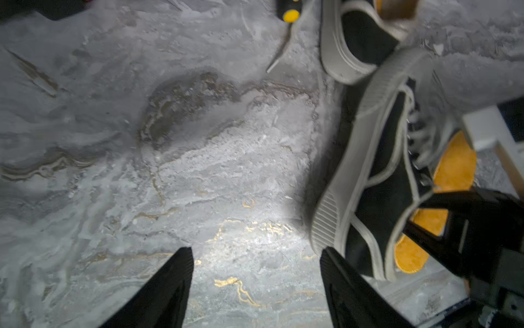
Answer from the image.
If the camera were level and pointing due south, would the shoe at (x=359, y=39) be toward the west or east?
Answer:
West
For someone opposite the camera, to bring the orange insole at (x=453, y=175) closer to the shoe, should I say move it to your left or right?
Answer:
Right
Hit the orange insole sideways toward the nearest side edge of the frame. Which way is that, left or right?
Answer:
Right
